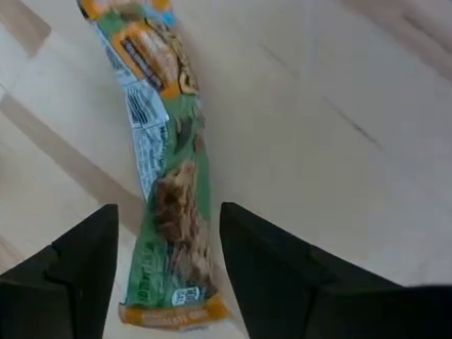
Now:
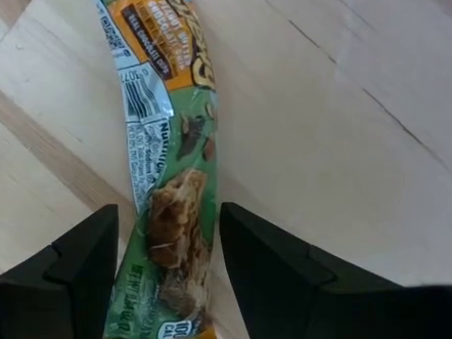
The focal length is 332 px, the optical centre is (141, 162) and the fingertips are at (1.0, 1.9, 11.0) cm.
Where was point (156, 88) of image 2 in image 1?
[153, 99]
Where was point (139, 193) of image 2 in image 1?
[146, 185]
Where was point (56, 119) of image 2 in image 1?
[73, 130]
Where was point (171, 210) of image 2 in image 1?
[172, 195]
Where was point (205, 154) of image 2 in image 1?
[195, 147]
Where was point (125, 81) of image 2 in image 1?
[127, 95]
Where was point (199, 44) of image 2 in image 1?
[183, 61]
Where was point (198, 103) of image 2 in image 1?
[186, 107]
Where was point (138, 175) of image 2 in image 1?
[144, 171]
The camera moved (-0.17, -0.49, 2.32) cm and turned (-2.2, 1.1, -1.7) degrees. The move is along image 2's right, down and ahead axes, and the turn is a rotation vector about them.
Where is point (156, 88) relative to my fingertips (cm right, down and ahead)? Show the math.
In image 1: (153, 99)
Lens distortion: small
Without the rotation = (153, 99) rotated by (2.2, -1.1, 1.7) degrees = (149, 86)
Parallax in x = 149 − 156 = -7 px, too small to triangulate
Depth ≈ 9.5 cm
Right of the camera = (x − centre x) × depth ÷ focal length = (156 − 141) × 9.5 ÷ 332 = 0.4 cm
Down from the camera = (y − centre y) × depth ÷ focal length = (88 − 162) × 9.5 ÷ 332 = -2.1 cm
From the fingertips = (right, down, depth) − fingertips = (0.4, -2.1, 9.5) − (1.0, 1.9, 11.0) = (-0.6, -4.0, -1.5) cm
Would closing now pinch that exact spot? no
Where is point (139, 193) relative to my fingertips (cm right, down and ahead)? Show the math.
In image 1: (146, 185)
Lens distortion: small
Without the rotation = (146, 185) rotated by (2.2, -1.1, 1.7) degrees = (139, 172)
Parallax in y = 172 − 193 = -21 px
Pixels from centre = 172 − 162 = 10 px
Depth = (focal length × move down − pixels from centre × move ahead) ÷ parallax = (332 × (-0.49) − 10 × 2.32) ÷ (-21) = (-162.68 − 23.2) ÷ (-21) = -185.88 ÷ (-21) = 8.9 cm
Right of the camera = (x − centre x) × depth ÷ focal length = (139 − 141) × 8.9 ÷ 332 = -0.1 cm
Down from the camera = (y − centre y) × depth ÷ focal length = (193 − 162) × 8.9 ÷ 332 = 0.8 cm
From the fingertips = (right, down, depth) − fingertips = (-0.1, 0.8, 8.9) − (1.0, 1.9, 11.0) = (-1.1, -1.1, -2.1) cm
Would closing now pinch that exact spot? maybe
